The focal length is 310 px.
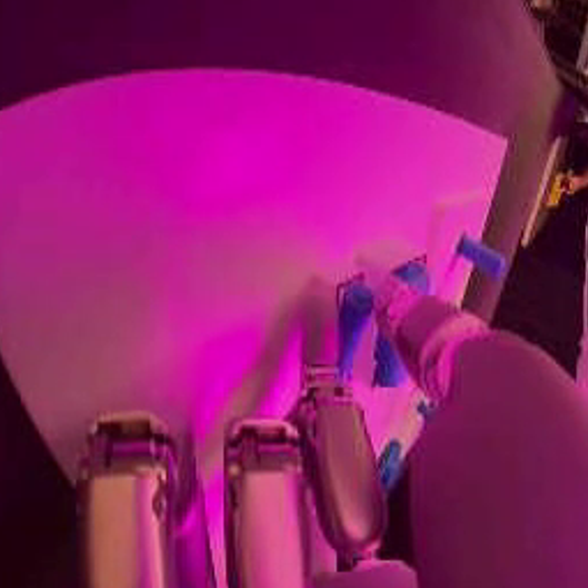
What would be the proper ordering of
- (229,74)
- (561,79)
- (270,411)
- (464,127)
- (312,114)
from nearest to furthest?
(229,74) → (312,114) → (270,411) → (464,127) → (561,79)

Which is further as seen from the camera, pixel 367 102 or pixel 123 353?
pixel 367 102

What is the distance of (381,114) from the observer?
0.14m

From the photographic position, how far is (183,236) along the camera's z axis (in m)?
0.09

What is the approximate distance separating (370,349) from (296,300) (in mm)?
59

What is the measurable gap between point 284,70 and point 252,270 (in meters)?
0.06

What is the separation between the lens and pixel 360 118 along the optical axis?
12.8 cm

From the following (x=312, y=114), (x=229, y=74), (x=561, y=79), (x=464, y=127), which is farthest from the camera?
(x=561, y=79)

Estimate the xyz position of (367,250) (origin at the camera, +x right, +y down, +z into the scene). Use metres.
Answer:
(0.038, -0.019, 0.162)

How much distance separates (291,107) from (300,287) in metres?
0.06

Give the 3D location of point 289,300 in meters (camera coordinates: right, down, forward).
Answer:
(-0.002, 0.002, 0.134)

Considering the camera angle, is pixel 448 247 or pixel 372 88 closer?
pixel 372 88

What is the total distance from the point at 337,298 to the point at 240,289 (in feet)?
0.18

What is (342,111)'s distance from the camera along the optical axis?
12.1cm

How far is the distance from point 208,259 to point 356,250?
8.0cm

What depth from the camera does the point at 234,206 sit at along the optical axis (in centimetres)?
10.3

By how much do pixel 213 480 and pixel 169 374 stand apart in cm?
5.2

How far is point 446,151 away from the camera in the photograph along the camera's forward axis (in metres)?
0.19

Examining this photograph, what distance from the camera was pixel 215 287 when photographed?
107 mm

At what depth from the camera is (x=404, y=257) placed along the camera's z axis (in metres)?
0.19

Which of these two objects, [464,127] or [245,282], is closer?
[245,282]

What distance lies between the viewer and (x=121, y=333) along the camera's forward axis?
0.286 feet

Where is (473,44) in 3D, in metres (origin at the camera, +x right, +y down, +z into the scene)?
(0.107, -0.143, 0.168)
